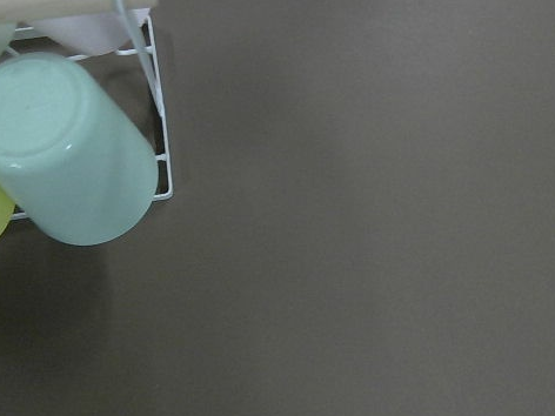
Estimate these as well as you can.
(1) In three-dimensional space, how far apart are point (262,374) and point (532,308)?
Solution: 19.9 centimeters
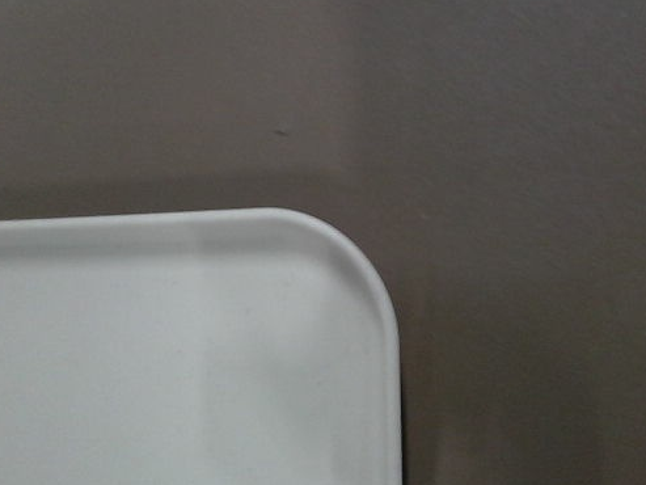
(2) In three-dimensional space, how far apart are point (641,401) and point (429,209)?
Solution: 7.7 centimeters
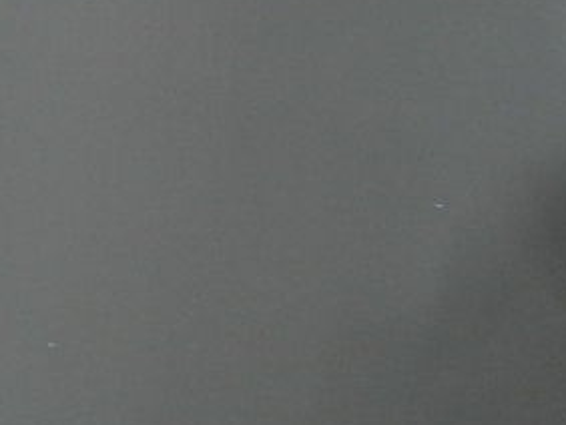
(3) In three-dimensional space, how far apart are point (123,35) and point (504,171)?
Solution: 19.4 centimeters
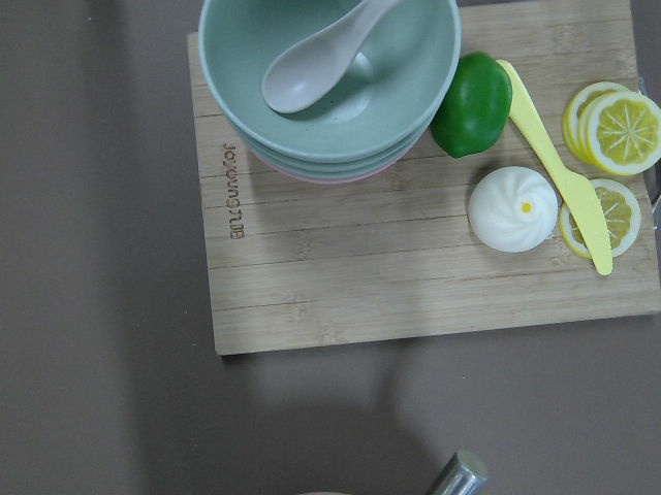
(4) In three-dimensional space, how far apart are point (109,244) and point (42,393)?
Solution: 12.5 centimeters
